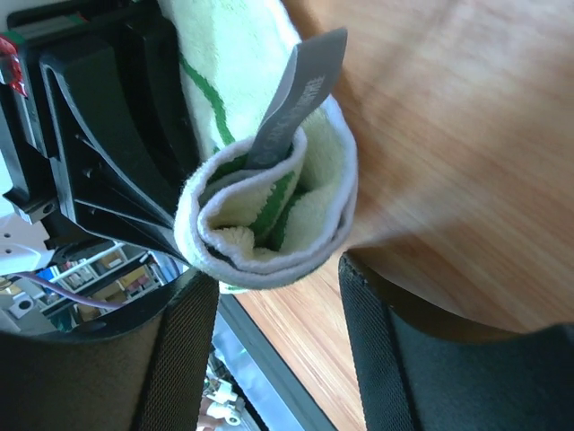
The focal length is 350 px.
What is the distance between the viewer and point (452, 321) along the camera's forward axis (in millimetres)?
77

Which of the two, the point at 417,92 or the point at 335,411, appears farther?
the point at 335,411

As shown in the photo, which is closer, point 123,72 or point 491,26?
point 491,26

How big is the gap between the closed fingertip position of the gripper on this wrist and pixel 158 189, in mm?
64

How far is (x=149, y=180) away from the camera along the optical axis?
15.2cm

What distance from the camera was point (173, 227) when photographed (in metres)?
0.163

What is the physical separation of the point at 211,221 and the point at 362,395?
72 millimetres

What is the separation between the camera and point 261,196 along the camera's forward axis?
0.106m

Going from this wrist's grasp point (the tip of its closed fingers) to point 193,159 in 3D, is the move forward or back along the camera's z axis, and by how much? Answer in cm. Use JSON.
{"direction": "forward", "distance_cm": 2.2}

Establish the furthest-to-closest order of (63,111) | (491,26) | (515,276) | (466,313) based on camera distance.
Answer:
(63,111), (466,313), (515,276), (491,26)

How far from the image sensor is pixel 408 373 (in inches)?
2.72

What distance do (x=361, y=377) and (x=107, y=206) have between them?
5.34 inches

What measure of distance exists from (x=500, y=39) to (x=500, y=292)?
0.062 m

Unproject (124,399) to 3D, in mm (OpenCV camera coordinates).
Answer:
(-28, 33, 61)

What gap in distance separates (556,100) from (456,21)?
24mm

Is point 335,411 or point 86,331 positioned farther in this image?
point 335,411

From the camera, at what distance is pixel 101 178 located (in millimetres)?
165

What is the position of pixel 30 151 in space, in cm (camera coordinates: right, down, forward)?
(-10.8, -2.7, 14.7)

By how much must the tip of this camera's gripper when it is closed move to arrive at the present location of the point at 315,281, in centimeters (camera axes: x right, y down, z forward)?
(1.8, 1.6, 3.7)

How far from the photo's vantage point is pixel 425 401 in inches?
2.51

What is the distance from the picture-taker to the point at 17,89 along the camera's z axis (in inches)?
4.80

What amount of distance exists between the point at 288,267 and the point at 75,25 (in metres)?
0.111

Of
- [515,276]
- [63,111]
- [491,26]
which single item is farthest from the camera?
[63,111]

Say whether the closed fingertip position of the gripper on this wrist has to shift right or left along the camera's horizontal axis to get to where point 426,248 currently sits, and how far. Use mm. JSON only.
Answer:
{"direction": "right", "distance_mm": 45}

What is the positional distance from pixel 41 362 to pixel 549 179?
9.1 centimetres

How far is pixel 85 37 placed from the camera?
0.393ft

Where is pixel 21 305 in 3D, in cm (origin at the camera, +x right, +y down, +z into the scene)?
(-67.0, 23.4, 87.6)
